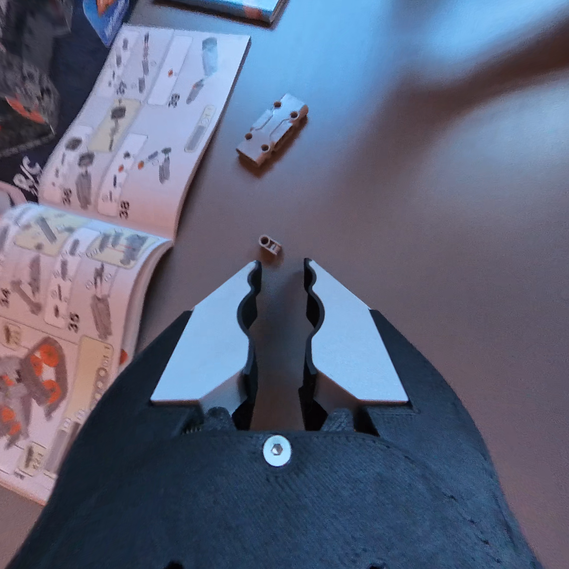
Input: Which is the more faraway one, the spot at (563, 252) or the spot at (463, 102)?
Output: The spot at (463, 102).
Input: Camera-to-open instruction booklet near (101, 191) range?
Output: Approximately 18 centimetres.
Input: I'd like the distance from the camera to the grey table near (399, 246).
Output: Approximately 15 centimetres.
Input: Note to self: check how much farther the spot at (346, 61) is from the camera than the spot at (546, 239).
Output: Approximately 4 centimetres.
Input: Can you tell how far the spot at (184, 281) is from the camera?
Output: Approximately 17 centimetres.
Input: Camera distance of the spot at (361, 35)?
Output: Approximately 19 centimetres.
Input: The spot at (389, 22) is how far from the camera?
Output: Approximately 18 centimetres.
